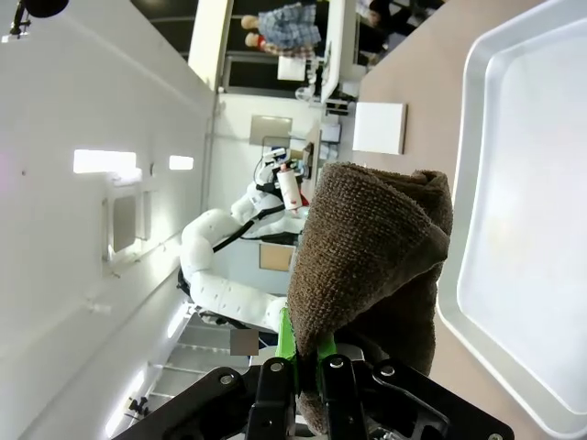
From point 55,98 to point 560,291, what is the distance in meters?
2.63

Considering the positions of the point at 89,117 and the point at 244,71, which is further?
the point at 244,71

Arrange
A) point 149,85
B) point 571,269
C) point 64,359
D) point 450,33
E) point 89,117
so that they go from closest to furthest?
point 571,269, point 450,33, point 64,359, point 89,117, point 149,85

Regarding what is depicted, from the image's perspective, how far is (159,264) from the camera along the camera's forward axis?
13.574ft

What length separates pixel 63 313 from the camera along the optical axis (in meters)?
2.07

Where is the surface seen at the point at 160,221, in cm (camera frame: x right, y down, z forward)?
(-171.4, -6.4, 407.6)

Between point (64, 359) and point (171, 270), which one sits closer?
point (64, 359)

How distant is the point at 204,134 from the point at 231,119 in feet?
2.15

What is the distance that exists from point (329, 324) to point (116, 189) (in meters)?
3.25

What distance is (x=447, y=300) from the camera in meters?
0.40

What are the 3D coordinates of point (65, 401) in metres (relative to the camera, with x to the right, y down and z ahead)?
(-1.789, 1.378, 1.928)

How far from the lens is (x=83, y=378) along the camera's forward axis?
7.371 ft

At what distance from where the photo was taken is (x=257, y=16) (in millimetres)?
3797

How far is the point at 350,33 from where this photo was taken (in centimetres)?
169.7

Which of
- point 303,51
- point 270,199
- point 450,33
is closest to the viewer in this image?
point 450,33

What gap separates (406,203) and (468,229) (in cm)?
32.2

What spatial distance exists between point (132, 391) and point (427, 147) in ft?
12.67

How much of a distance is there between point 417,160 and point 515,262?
32.9 cm

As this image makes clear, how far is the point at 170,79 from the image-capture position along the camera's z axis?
3880mm

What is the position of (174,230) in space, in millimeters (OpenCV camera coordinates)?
(-1720, 61, 4650)

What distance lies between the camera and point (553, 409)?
186 millimetres

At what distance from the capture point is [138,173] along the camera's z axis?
3.33 metres

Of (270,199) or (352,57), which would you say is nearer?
(270,199)
